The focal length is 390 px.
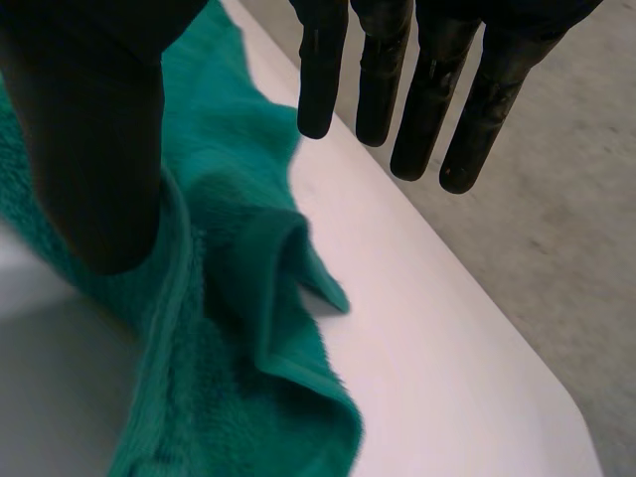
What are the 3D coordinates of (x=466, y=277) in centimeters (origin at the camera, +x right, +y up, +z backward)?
(23.8, -6.6, -61.2)

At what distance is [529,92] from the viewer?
23.04 inches

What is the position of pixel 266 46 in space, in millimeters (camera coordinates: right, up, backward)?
(-83, 329, -677)

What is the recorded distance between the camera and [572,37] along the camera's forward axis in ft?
1.814

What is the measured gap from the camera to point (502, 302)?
0.644 metres

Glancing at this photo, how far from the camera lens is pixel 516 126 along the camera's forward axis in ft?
1.966

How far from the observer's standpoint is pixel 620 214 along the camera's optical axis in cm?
55.8

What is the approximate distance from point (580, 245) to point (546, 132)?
178 millimetres

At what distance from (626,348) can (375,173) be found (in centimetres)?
45.8

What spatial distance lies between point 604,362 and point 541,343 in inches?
3.43

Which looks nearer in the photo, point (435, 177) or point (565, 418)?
point (565, 418)

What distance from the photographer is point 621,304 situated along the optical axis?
1.879 ft

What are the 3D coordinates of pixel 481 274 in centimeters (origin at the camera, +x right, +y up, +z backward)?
(27.9, -6.6, -65.2)

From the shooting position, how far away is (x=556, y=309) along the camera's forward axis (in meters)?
0.611

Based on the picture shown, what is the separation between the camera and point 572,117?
1.858ft

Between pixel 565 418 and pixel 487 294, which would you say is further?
pixel 487 294

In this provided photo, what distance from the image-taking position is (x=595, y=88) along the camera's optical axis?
0.550m

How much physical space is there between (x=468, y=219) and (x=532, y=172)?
4.61 inches

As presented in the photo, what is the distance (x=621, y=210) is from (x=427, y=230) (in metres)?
0.271

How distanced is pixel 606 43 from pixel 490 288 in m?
0.389
